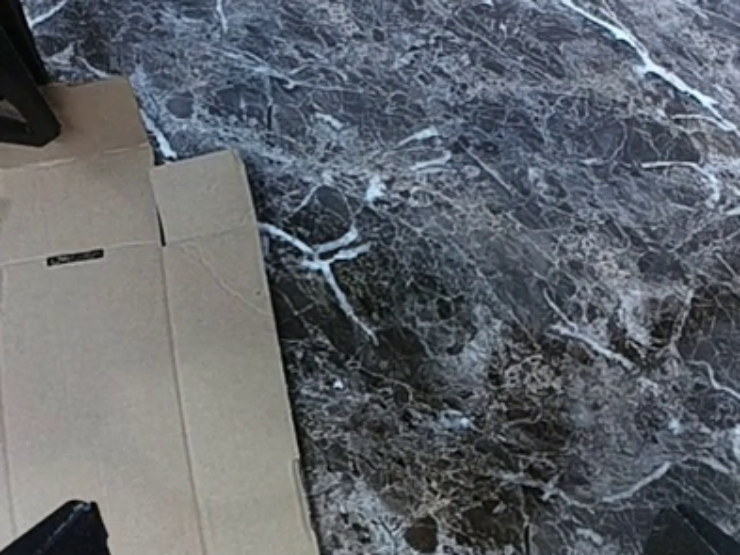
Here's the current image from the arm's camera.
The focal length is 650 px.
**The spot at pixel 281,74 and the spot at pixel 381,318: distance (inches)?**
5.8 in

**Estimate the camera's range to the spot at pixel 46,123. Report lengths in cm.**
26.7 cm

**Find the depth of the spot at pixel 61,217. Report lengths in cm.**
30.0 cm

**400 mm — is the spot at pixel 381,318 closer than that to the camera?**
yes

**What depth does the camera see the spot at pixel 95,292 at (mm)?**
291 mm

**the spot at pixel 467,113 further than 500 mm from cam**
no

